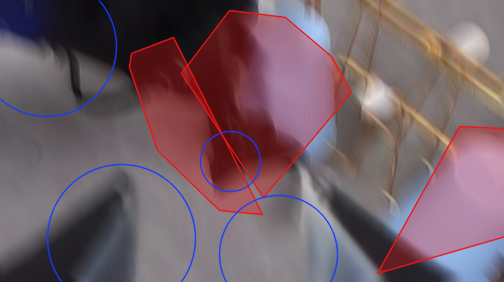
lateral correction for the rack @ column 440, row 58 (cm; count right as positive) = 14.3
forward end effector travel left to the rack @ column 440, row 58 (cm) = 30.4
